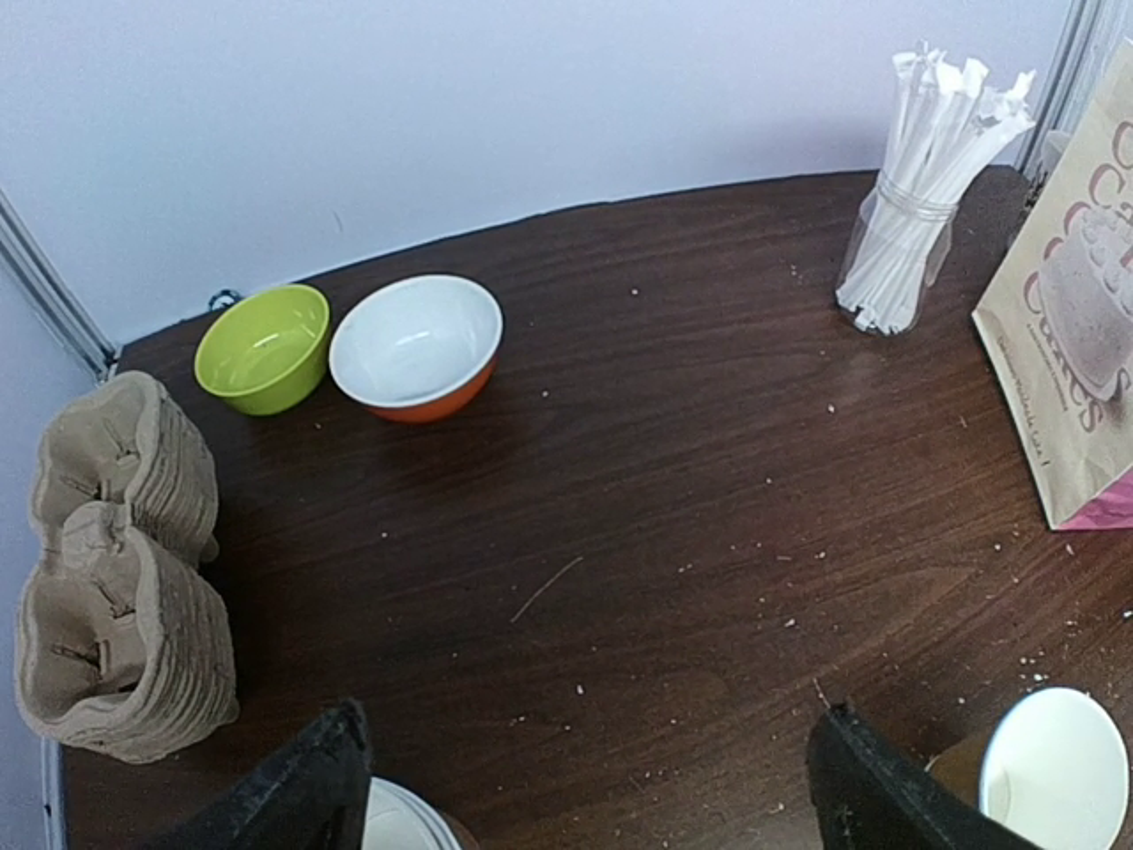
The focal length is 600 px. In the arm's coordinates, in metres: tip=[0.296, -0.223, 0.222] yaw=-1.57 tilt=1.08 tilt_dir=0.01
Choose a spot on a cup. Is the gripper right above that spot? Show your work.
Cup: at (1045, 774)
Going straight down, the gripper lands at: (600, 798)
Error right in the image ~ 0.202 m
Error up in the image ~ -0.023 m, after correcting for the viewing angle (in raw pixels, the point is above the landing spot)
Image right, in the arm's axes = (cos(yaw), sin(yaw)) = (cos(-1.57), sin(-1.57)) = (0.001, -1.000)
Image up, in the arm's axes = (-sin(yaw), cos(yaw)) = (1.000, 0.001)
Move = error right * image right + error up * image up = 0.202 * (0.001, -1.000) + (-0.023) * (1.000, 0.001) = (-0.023, -0.202) m
Goal = tip + move = (0.296, -0.223) + (-0.023, -0.202) = (0.273, -0.425) m
Distance to move = sqrt((-0.023)**2 + (-0.202)**2) = 0.203 m
Lined up (within 0.02 m)? 0.203 >= 0.02, so no
